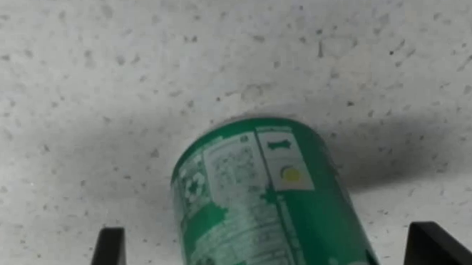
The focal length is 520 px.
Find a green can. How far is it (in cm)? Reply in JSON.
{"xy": [276, 242], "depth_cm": 13.9}
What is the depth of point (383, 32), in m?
0.157
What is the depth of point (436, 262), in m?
0.142
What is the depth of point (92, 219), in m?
0.205
